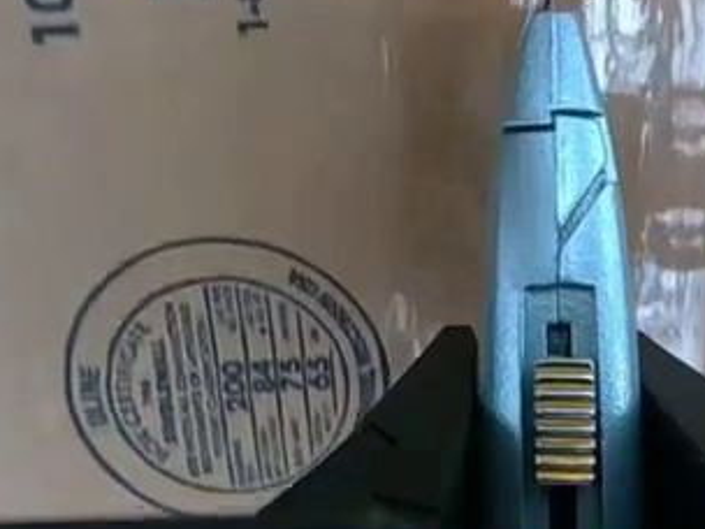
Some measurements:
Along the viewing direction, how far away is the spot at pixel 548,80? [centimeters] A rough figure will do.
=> Roughly 9 centimeters from the viewpoint.
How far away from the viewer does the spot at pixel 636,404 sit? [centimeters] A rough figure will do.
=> Roughly 8 centimeters.
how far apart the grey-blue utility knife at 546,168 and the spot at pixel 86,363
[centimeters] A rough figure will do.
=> 8 centimeters or so.
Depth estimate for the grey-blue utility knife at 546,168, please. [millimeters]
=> Roughly 83 millimeters from the viewpoint.
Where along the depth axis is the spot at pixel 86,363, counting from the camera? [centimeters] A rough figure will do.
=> That's 13 centimeters.
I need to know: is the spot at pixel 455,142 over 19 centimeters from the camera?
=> Nope.
